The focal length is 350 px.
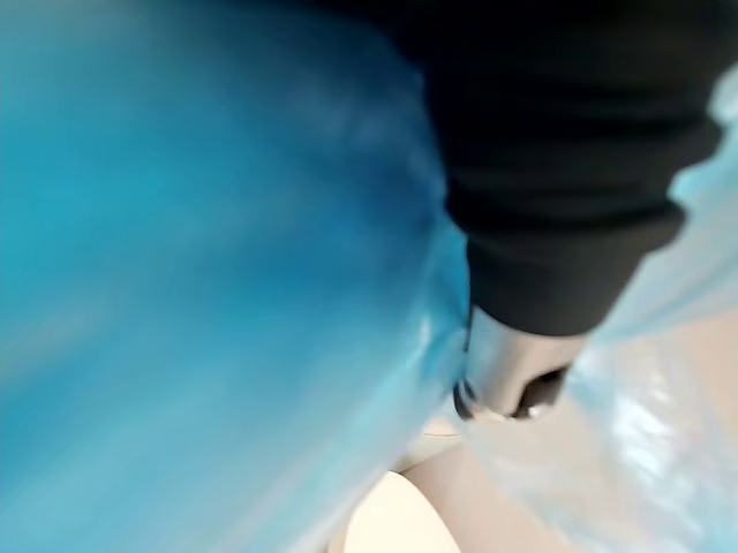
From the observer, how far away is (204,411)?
0.269 feet

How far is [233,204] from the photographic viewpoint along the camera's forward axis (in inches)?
2.73

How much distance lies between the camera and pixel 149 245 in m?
0.069

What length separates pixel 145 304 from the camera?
7.2cm

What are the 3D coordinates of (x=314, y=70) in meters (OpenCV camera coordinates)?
(-0.012, -0.038, 0.062)

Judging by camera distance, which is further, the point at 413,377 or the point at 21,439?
the point at 413,377

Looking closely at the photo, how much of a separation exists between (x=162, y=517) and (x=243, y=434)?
0.024 meters

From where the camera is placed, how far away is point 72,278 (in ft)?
0.219

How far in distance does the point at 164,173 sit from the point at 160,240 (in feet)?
0.043

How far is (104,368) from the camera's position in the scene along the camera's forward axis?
72 mm

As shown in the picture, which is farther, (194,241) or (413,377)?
(413,377)

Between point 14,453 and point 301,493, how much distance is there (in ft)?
0.233

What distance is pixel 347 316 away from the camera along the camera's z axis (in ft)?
0.284

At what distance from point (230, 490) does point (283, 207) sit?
75 mm

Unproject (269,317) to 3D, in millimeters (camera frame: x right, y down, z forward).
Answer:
(-25, 8, 80)

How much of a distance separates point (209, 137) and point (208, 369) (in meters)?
0.049

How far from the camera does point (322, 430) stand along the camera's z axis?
0.101 meters

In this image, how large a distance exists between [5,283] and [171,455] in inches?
1.89

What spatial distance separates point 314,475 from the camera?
0.109m

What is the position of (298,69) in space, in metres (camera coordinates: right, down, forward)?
(-0.014, -0.038, 0.062)
